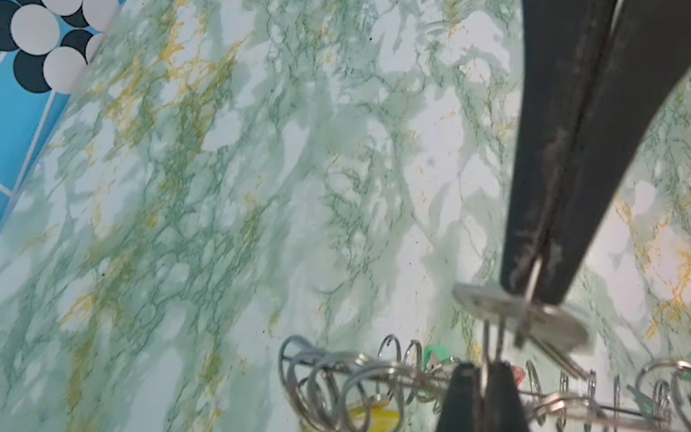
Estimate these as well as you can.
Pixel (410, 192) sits 51.1 cm from the camera.
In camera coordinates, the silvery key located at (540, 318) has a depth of 9.3 cm.
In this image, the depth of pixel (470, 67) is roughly 53.1 cm.
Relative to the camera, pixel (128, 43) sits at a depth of 73.0 cm.
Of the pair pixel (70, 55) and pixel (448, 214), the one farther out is pixel (70, 55).
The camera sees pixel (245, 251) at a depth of 55.6 cm.
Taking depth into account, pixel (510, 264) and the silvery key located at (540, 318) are 1.4 cm apart.
